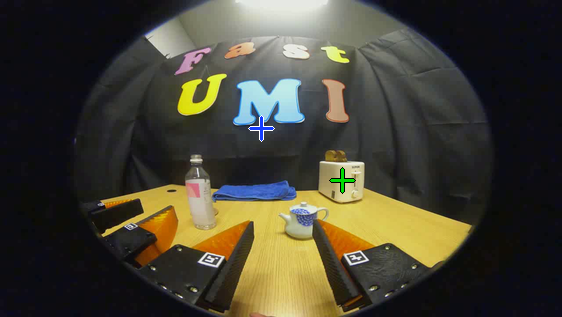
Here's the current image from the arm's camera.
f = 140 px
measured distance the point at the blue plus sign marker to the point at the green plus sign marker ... 0.460 metres
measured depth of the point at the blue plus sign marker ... 0.667 metres
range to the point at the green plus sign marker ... 0.463 metres
